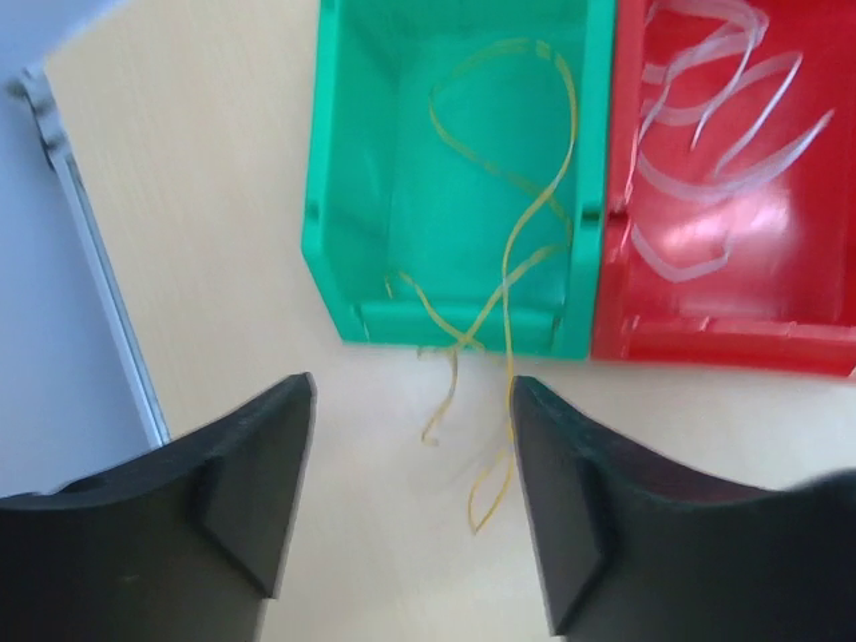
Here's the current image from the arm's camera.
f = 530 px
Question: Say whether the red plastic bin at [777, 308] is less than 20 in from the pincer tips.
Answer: Yes

